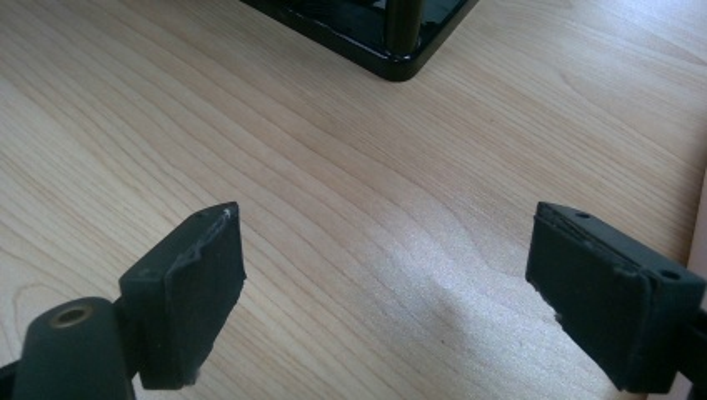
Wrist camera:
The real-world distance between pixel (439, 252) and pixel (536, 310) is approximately 4.2 cm.
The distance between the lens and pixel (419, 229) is 15.3 cm.
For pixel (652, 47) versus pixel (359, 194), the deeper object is pixel (652, 47).
